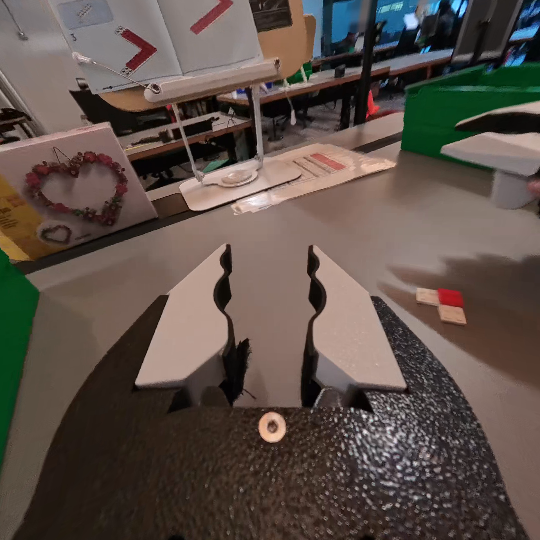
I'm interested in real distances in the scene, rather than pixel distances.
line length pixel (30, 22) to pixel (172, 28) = 7474 millimeters
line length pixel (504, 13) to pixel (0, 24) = 7657 millimeters
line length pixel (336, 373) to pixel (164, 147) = 1623 millimeters
